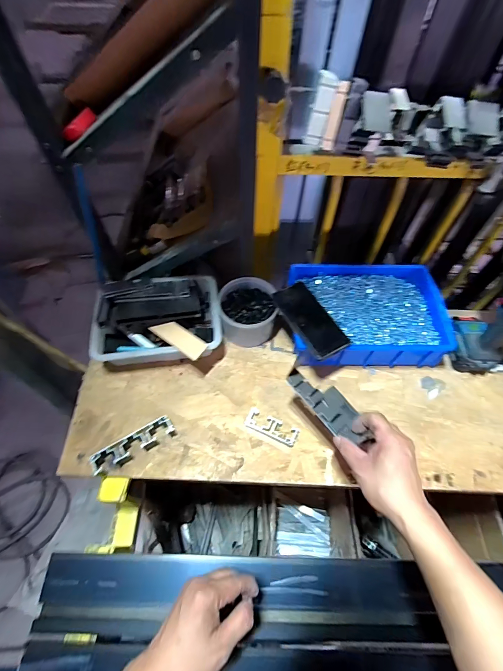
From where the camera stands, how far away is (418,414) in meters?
0.619

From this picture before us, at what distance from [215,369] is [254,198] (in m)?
0.362

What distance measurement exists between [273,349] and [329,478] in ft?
0.853

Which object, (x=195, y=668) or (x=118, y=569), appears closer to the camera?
(x=195, y=668)

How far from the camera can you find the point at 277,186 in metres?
0.692

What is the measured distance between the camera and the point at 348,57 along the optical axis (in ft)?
1.800

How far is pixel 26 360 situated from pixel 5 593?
1.154m

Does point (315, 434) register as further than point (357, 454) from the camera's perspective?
Yes

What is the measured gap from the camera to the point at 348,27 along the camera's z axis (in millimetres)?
520

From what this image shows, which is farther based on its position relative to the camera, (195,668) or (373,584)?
(373,584)

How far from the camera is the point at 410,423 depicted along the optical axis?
61.1 centimetres

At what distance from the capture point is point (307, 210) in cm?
81.1

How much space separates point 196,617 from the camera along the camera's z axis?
0.336 meters

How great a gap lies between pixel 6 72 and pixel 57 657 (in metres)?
0.736

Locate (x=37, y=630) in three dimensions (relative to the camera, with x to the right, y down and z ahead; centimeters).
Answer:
(-29.4, 40.6, 45.7)

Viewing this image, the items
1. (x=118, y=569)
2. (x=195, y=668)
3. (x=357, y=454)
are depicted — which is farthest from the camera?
(x=118, y=569)

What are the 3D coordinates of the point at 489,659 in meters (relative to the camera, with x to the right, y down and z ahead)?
(0.213, 0.290, 0.297)

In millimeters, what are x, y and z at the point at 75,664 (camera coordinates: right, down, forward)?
(-234, 435, 440)

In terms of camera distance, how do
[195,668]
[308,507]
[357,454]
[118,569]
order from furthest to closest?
[308,507], [118,569], [357,454], [195,668]

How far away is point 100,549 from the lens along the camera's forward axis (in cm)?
51.6

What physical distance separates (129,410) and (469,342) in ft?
2.147

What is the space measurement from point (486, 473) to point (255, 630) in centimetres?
44.5

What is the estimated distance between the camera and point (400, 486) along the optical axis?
0.401m
